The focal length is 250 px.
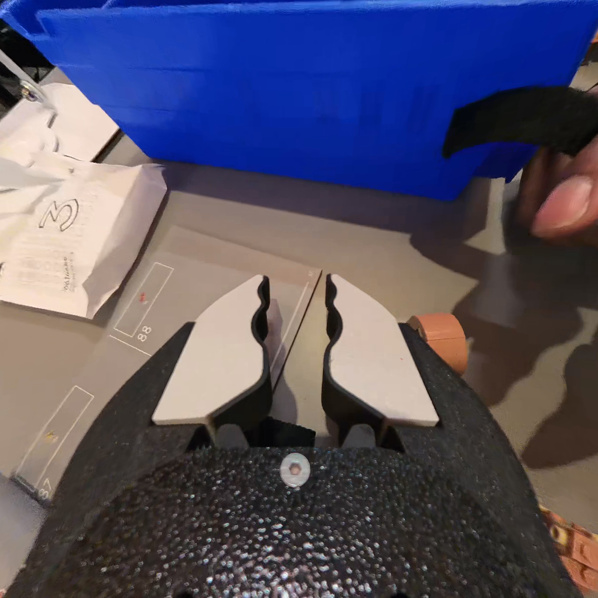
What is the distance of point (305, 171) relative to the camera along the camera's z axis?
18.9 centimetres

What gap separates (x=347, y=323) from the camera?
0.304 ft

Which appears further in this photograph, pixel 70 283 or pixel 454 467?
pixel 70 283

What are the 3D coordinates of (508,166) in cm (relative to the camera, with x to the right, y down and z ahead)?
(11.2, -7.1, 13.4)

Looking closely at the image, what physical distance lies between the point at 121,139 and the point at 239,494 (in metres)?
0.330

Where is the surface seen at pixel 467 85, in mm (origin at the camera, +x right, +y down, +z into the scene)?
(70, -89, 105)

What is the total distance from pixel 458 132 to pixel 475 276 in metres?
0.081

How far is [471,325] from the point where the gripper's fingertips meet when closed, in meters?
0.103

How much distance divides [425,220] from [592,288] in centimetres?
9.7

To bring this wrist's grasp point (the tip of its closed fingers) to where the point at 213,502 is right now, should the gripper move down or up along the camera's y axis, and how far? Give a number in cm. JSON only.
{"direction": "down", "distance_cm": 4.7}

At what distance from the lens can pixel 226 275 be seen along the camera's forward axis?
0.584ft

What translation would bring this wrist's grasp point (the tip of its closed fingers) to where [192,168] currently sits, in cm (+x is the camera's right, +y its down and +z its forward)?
(-9.4, -10.4, 7.9)

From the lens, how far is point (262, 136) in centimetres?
16.8

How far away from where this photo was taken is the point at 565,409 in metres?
0.124

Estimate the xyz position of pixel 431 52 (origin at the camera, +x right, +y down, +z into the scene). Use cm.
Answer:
(5.2, -9.6, 9.8)

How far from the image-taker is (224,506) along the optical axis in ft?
0.144

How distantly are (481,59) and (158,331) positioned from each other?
0.213 m

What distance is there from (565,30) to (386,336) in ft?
0.379

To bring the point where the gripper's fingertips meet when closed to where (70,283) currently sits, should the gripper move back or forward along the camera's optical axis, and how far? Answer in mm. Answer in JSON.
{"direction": "forward", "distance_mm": 34}

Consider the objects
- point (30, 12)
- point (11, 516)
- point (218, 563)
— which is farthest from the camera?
point (30, 12)

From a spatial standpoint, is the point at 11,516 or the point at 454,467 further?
the point at 11,516

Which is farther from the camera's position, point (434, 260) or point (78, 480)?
point (434, 260)

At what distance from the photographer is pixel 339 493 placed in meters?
0.046

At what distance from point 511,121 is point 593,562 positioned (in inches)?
6.20

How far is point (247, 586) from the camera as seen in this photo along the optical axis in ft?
0.119

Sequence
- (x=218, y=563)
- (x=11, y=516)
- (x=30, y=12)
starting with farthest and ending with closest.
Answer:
(x=30, y=12)
(x=11, y=516)
(x=218, y=563)

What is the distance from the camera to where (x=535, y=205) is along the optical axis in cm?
13.2
